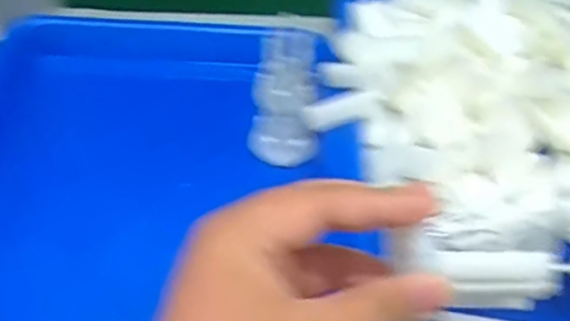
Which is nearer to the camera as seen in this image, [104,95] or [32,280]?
[32,280]

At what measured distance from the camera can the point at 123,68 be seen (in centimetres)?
41.8

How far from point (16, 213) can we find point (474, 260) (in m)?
0.283

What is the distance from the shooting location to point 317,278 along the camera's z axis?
10.41 inches

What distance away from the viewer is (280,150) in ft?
1.255

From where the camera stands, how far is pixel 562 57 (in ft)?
1.331

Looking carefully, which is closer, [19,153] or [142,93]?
[19,153]

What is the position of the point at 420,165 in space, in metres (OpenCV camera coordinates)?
(0.085, 0.003, 0.360)

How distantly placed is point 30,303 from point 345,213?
237 mm

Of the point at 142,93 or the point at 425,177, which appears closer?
the point at 425,177

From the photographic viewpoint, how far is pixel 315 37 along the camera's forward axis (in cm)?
39.0

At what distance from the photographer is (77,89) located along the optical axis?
0.406 meters

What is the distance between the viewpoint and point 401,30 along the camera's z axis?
15.73 inches

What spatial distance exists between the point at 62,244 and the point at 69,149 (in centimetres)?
6.5

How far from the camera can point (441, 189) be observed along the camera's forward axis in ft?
1.175

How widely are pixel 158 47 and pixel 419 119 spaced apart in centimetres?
19.6

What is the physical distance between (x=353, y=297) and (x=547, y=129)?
0.226 meters

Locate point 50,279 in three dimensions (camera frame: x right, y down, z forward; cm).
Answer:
(-15.0, 7.6, 36.9)

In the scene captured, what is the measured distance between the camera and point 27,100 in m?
0.391

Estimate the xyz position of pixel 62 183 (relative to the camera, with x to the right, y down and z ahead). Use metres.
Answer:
(-0.150, 0.015, 0.388)
